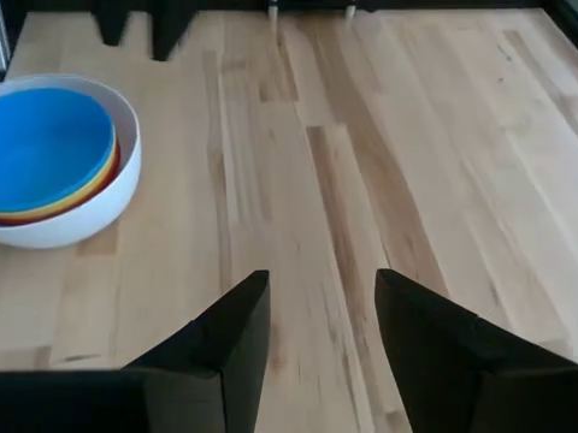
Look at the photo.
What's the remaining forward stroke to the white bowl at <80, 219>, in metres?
roughly 0.177 metres
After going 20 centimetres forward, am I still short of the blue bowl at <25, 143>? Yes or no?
yes
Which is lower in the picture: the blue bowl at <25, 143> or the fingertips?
the fingertips
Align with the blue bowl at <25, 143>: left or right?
left
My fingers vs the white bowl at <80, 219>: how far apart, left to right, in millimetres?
170 millimetres to the left
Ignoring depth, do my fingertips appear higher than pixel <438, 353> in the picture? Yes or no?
yes
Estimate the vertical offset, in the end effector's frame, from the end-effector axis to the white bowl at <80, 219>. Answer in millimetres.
48 millimetres down
